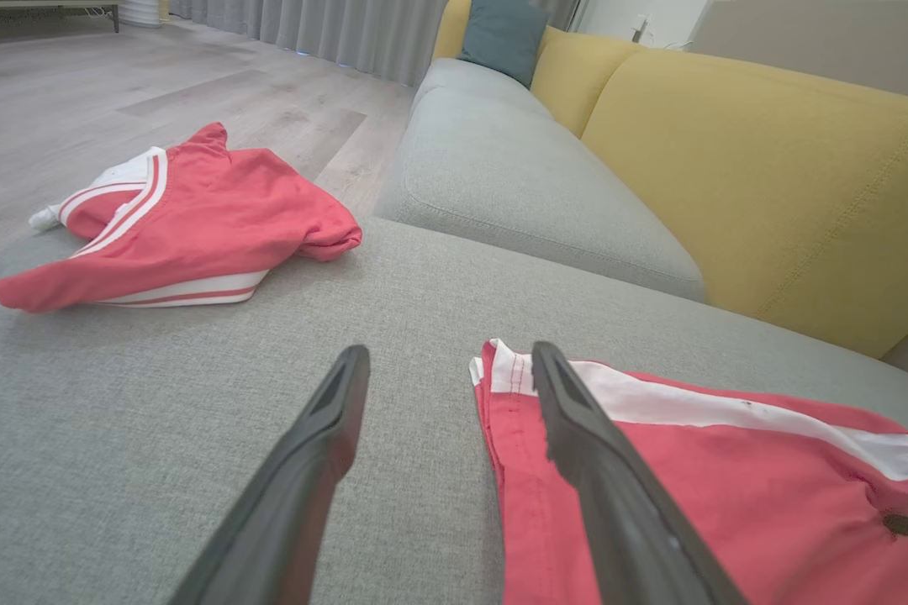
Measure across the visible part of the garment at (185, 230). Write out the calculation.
Actual span ≈ 21.4 cm
Edge pixels: (19, 308), (301, 176)
Span in pixels = √((301 − 19)² + (308 − 176)²) = 311 px
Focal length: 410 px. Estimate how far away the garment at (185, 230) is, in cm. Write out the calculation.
Distance from the camera = focal length × actual span / span in pixels = 410 × 21.4 / 311 = 28.2 cm
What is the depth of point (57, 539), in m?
0.144
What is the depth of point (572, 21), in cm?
301.7
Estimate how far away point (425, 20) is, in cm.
310.6
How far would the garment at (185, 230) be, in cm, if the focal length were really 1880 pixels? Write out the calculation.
Distance from the camera = focal length × actual span / span in pixels = 1880 × 21.4 / 311 = 129.4 cm
